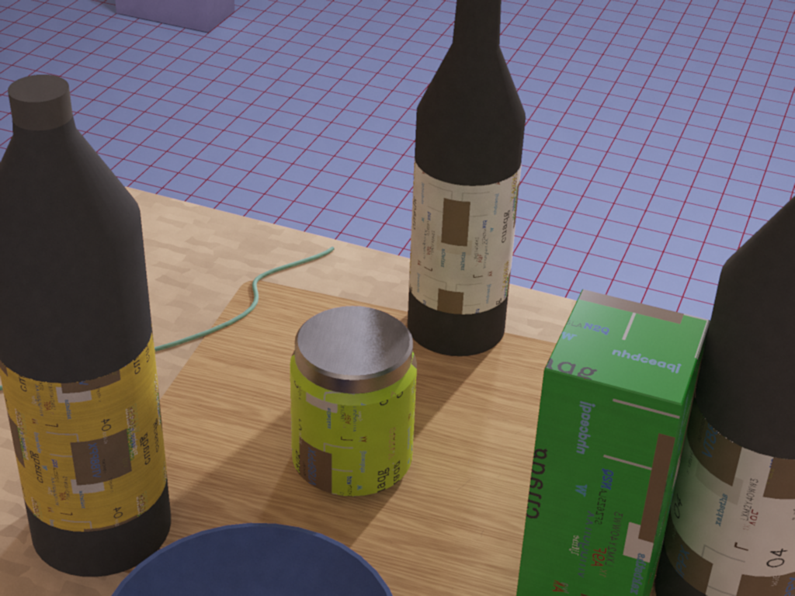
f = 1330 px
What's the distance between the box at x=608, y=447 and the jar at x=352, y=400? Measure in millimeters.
approx 194 mm

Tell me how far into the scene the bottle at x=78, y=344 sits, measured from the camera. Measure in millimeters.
It's about 708 mm away.

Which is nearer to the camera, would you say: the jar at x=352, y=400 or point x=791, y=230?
I'd say point x=791, y=230.

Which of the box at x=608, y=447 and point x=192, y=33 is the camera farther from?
Point x=192, y=33 is deeper.

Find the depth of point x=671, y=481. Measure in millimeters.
Estimated at 737 mm.

